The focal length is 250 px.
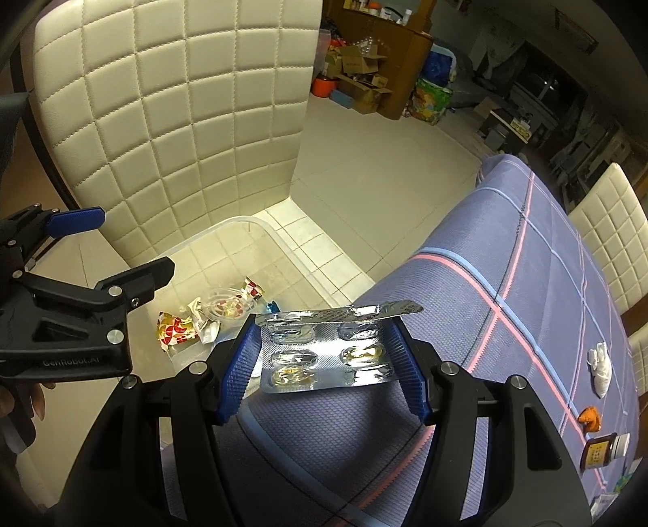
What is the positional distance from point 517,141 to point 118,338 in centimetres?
344.0

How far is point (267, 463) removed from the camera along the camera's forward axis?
0.278 feet

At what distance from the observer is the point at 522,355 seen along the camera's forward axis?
13.6 centimetres

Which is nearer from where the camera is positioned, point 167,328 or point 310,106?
point 167,328

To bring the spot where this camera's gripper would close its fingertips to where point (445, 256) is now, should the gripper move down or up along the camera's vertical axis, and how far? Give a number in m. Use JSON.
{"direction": "up", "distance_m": 0.039}

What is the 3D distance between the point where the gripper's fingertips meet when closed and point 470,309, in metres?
0.100

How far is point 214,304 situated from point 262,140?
278 millimetres

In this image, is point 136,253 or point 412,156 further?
point 412,156

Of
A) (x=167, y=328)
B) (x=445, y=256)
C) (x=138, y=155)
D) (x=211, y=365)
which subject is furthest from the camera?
(x=167, y=328)

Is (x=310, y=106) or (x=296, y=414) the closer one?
(x=296, y=414)

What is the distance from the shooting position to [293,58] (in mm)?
273

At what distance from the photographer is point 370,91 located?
163.8 centimetres

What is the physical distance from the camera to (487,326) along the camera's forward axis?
0.468 ft

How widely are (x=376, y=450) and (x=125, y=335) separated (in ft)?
0.407

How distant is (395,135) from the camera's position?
175.8 centimetres

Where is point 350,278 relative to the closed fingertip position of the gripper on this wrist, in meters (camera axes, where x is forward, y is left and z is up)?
(0.375, -0.055, -0.002)

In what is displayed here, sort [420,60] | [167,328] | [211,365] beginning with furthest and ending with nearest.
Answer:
[420,60] > [167,328] > [211,365]

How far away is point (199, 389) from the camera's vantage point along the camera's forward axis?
0.064m

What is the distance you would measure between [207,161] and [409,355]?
0.381 m

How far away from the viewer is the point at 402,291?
15.6cm

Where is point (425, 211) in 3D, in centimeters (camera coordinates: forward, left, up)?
(135.6, -59.4, 28.0)

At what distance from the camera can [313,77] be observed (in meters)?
1.645

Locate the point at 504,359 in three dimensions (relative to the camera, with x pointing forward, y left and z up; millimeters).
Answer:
(132, -128, -70)

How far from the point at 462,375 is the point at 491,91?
6003 millimetres

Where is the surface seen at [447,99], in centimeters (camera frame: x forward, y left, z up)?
(186.0, -122.1, 157.4)

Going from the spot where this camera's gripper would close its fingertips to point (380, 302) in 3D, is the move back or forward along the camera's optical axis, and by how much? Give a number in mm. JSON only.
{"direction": "forward", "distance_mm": 27}

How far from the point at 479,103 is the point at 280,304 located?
4661mm
